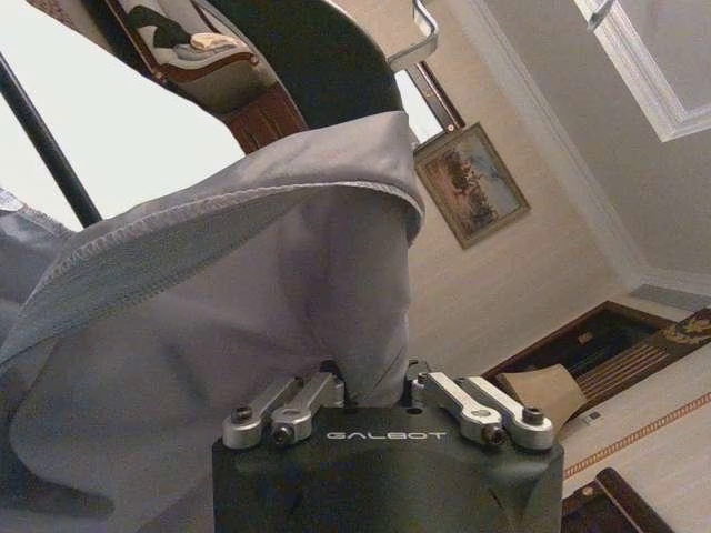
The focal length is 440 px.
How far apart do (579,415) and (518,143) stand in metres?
2.097

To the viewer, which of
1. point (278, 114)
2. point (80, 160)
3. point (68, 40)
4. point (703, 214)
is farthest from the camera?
point (278, 114)

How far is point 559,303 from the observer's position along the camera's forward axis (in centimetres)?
352.6

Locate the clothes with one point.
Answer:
[221,332]

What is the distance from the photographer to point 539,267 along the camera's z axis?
3.511 metres

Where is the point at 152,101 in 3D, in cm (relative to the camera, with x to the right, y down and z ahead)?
(-49.9, -42.5, 109.3)

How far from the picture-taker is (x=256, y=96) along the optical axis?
10.537 feet

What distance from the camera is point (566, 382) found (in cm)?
220.9

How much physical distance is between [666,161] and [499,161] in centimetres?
116.6

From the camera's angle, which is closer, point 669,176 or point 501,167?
point 669,176

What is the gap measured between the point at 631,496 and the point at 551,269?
2.136m

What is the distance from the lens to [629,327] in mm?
3048

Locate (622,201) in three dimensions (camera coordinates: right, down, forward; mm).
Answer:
(2020, -501, 3192)

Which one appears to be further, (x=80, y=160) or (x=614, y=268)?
(x=614, y=268)

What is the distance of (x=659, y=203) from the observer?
280.8 centimetres

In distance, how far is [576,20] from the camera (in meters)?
2.504

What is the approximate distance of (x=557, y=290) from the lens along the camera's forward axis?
3.518 metres

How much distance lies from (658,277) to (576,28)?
1906mm
